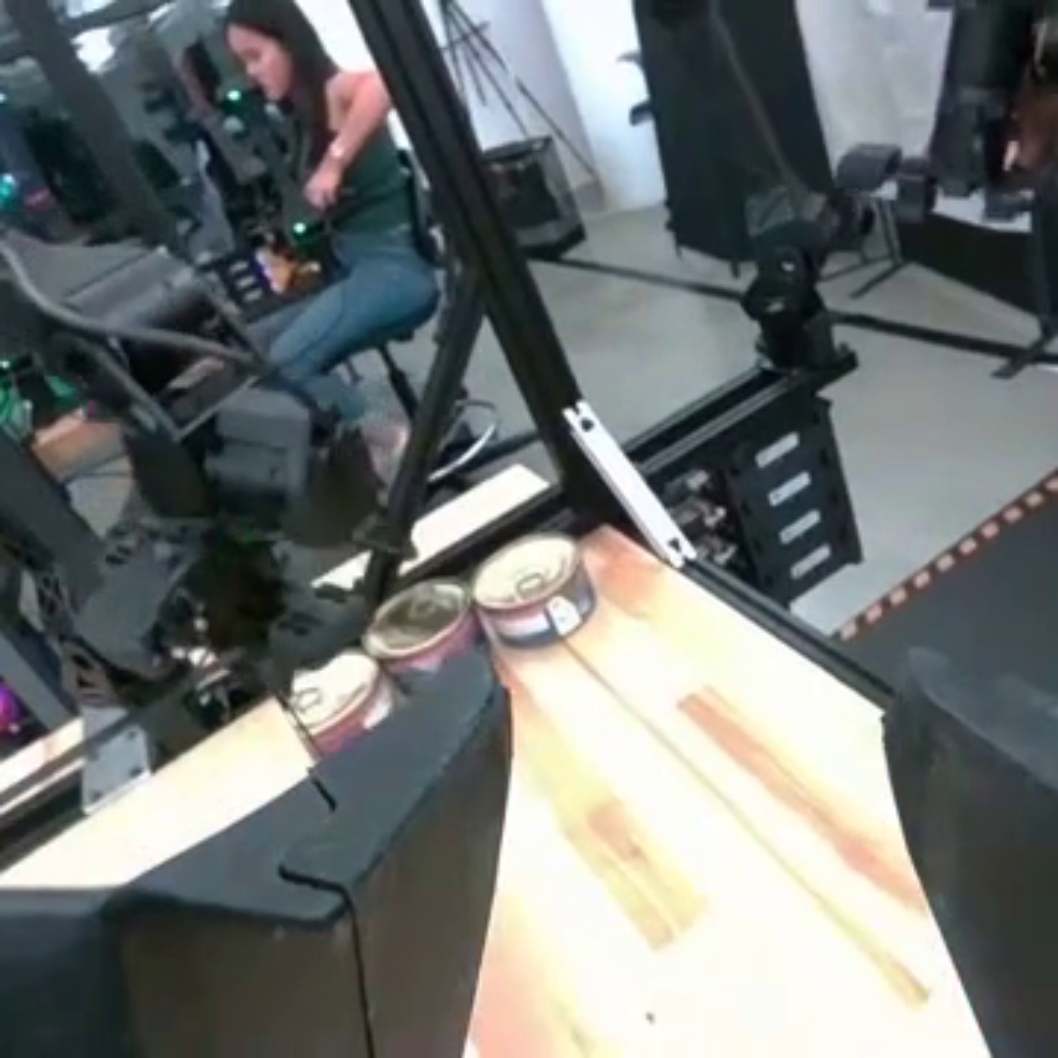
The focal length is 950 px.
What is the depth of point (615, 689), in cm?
62.1
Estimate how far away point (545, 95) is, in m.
4.586
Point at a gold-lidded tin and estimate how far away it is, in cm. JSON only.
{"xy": [530, 589], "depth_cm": 68.0}
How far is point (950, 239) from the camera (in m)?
3.010
